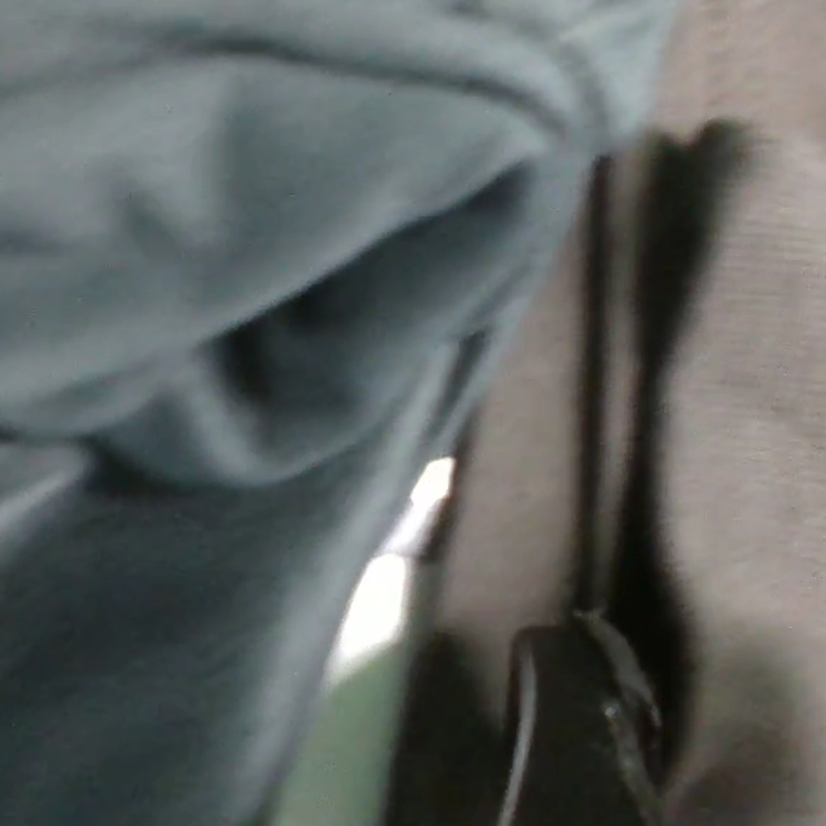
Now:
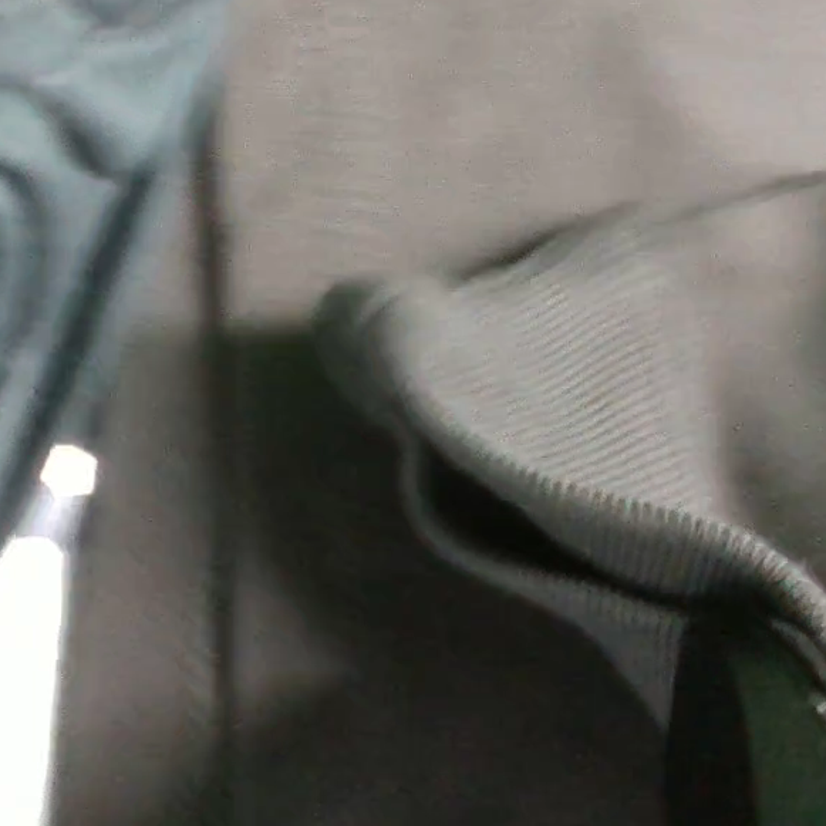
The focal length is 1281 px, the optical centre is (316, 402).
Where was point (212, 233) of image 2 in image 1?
[594, 242]
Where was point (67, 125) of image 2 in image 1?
[583, 85]
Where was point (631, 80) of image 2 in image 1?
out of view
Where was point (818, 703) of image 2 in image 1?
on the gripper
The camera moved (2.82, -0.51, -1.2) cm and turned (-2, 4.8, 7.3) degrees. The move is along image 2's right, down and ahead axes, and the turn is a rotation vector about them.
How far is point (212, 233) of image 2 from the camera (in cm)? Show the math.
Match in image 1: (594, 242)
Lens distortion: small
Corrected for the turn = (594, 242) rotated by (2, -4.8, -7.3) degrees = (460, 172)
Shift in x = 460 - 212 = 248 px
Pixels from centre = 460 - 316 = 144 px
Depth = (focal length · move right - pixels from centre · move ahead) / shift = (1281 · 2.82 - 144 · (-1.2)) / 248 = (3612.42 - (-172.8)) / 248 = 3785.22 / 248 = 15.3 cm
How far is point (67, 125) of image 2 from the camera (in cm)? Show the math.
Match in image 1: (583, 85)
Lens distortion: small
Corrected for the turn = (583, 85) rotated by (2, -4.8, -7.3) degrees = (430, 17)
Shift in x = 430 - 67 = 363 px
Pixels from centre = 430 - 316 = 114 px
Depth = (focal length · move right - pixels from centre · move ahead) / shift = (1281 · 2.82 - 114 · (-1.2)) / 363 = (3612.42 - (-136.8)) / 363 = 3749.22 / 363 = 10.3 cm
